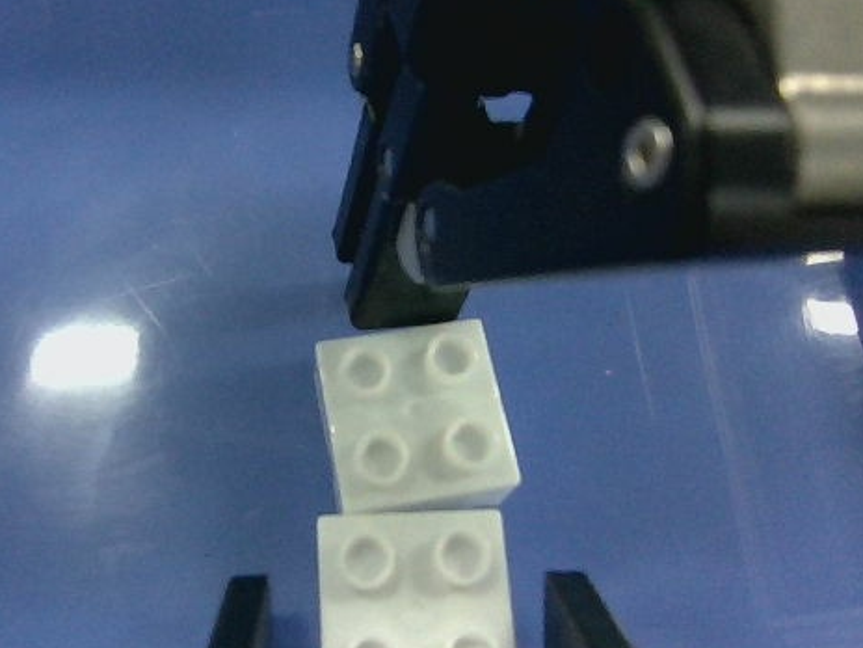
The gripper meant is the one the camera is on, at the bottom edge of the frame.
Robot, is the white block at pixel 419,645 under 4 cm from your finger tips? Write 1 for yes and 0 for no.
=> 1
